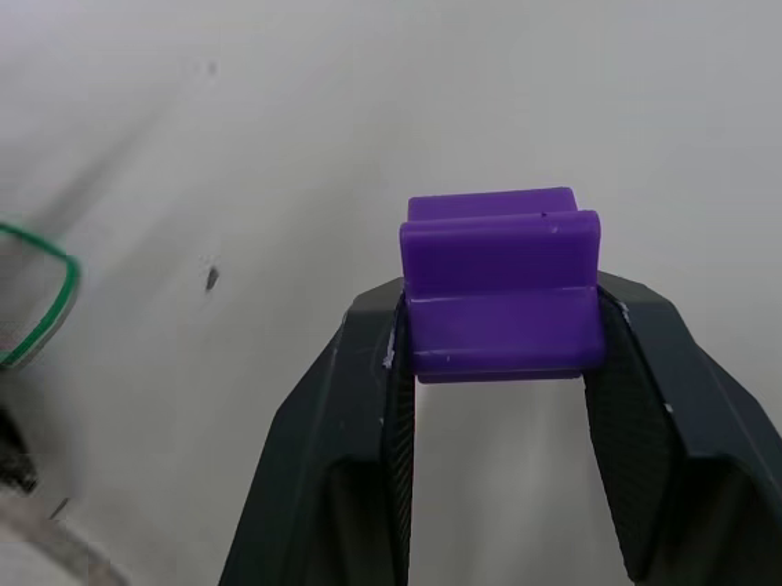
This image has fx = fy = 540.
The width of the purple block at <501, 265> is 3 centimeters.
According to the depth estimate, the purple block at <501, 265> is 8 centimeters from the camera.
